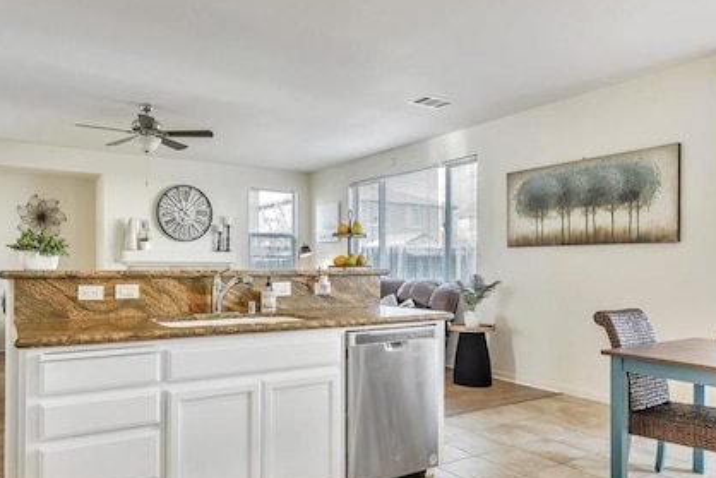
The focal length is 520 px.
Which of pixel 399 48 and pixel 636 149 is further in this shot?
pixel 636 149

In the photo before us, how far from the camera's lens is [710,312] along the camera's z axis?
4.04 m

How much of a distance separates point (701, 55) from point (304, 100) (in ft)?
9.91

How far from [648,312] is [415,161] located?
3.18 meters

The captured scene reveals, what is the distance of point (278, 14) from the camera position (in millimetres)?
3129

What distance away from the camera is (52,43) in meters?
3.34

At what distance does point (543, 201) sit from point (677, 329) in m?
1.55

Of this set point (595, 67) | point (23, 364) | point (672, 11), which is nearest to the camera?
point (23, 364)

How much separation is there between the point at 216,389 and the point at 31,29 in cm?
266

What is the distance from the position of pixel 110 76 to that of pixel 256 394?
3068 millimetres

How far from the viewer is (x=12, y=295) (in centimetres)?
217

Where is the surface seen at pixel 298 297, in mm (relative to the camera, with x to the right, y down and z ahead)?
(-363, 350, 3053)

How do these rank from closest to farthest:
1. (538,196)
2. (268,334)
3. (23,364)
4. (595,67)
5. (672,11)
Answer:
(23,364)
(268,334)
(672,11)
(595,67)
(538,196)

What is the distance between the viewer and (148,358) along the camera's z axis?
6.30 feet

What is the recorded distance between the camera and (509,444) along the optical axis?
3.50m

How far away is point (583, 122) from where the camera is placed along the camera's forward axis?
4.89 meters

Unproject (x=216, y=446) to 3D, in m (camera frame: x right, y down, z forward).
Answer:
(-0.60, 0.87, 2.09)

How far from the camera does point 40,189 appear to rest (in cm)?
690

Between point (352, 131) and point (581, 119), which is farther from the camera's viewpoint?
point (352, 131)

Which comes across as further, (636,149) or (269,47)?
(636,149)

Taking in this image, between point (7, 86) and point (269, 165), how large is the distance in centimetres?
421

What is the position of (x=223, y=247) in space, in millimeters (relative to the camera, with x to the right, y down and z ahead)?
(-2087, 138, 7763)

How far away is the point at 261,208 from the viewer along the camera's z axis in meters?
8.28
